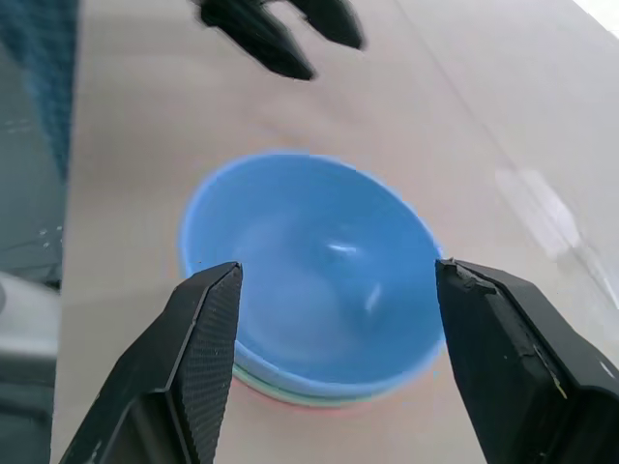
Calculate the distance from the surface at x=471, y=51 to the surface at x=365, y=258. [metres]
About 0.407 metres apart.
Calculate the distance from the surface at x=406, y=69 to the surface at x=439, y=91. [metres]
About 0.047 metres apart.
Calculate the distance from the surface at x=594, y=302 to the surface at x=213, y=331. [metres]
About 0.343 metres apart.
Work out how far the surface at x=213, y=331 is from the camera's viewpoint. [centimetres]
The depth is 7.5 centimetres.
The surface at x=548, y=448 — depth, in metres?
I'd estimate 0.060 metres.
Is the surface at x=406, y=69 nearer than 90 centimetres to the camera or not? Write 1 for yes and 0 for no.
1
